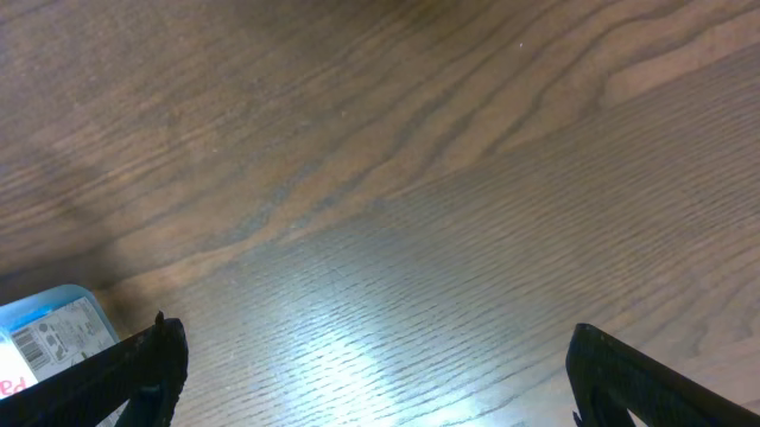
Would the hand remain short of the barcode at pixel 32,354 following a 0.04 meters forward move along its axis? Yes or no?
Yes.
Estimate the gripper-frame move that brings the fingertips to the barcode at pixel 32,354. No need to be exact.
It's 0.19 meters left, 0.08 meters down and 0.08 meters forward in the gripper's frame.
